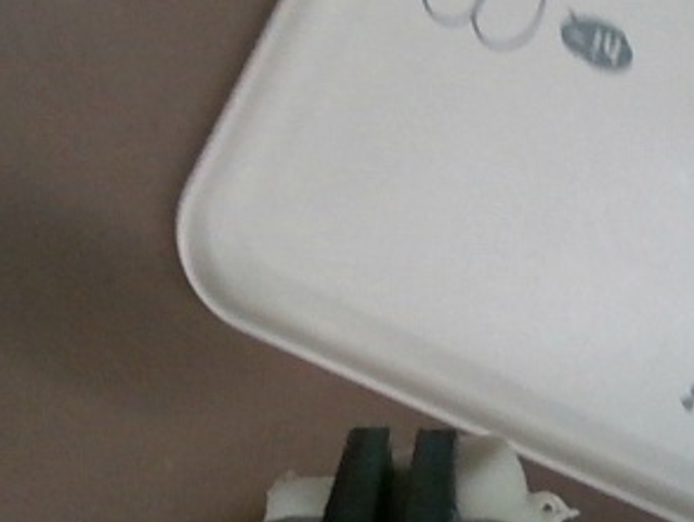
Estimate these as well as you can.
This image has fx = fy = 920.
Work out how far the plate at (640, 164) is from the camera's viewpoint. 0.313 m.
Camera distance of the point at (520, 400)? 0.318 m.
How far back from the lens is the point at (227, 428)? 0.314 m.
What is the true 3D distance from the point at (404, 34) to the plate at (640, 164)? 0.095 m.
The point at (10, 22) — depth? 0.296 m.
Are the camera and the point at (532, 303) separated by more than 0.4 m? Nope.
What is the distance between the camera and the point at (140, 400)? 0.311 m.
